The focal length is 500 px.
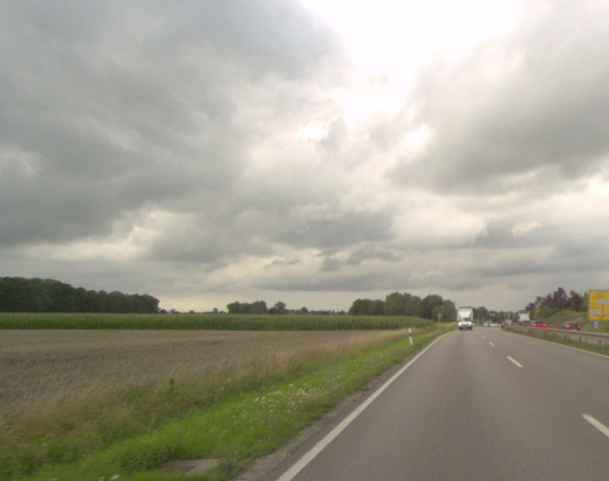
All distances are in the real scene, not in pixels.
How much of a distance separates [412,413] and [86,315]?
71.8m

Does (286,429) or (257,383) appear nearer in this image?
(286,429)

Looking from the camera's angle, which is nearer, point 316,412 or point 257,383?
point 316,412

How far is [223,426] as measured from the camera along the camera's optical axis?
27.3 feet

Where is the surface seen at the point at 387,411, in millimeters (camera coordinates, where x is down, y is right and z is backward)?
(3018, 1466, -8610)

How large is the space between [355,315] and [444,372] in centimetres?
5703

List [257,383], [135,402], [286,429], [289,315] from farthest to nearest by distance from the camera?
[289,315]
[257,383]
[135,402]
[286,429]

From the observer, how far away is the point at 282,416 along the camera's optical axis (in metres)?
8.37

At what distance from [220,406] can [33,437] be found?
402 centimetres

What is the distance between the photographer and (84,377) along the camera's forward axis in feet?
43.8

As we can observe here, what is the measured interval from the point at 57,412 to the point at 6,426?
852 mm

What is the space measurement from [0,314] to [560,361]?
75.1 meters

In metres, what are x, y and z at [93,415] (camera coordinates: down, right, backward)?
(2.93, -3.27, -9.25)

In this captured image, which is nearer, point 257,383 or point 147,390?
point 147,390

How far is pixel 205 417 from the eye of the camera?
10541mm

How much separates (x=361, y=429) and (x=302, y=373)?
9778 millimetres

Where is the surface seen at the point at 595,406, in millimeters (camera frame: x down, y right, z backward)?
(2853, 5046, -7543)

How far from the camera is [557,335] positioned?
3196 centimetres

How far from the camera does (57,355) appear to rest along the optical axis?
2248 centimetres

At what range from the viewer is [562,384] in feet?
33.9

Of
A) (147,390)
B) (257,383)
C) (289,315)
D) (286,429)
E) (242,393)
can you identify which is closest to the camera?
(286,429)

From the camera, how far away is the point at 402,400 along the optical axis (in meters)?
9.71

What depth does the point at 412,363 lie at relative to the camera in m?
17.7
